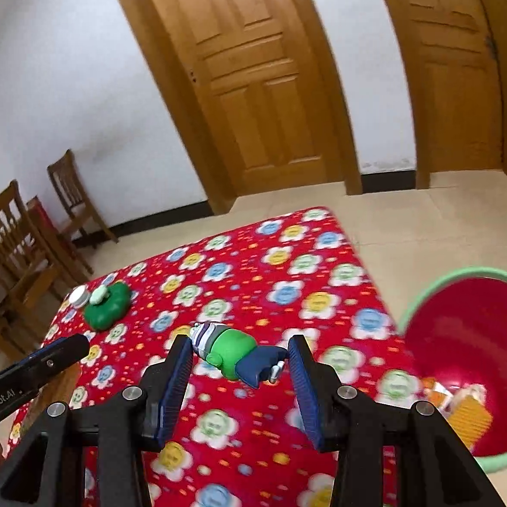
In the actual world, the green figurine at (235, 352) is how far from the red smiley-flower cloth at (239, 469) (cm)?
roughly 13.8 centimetres

Quick check: width of the green figurine at (235, 352) (cm)?
roughly 2.1 centimetres

From where this photo was taken, how far away is the green figurine at (235, 352) (cm)?
roughly 10.6 centimetres

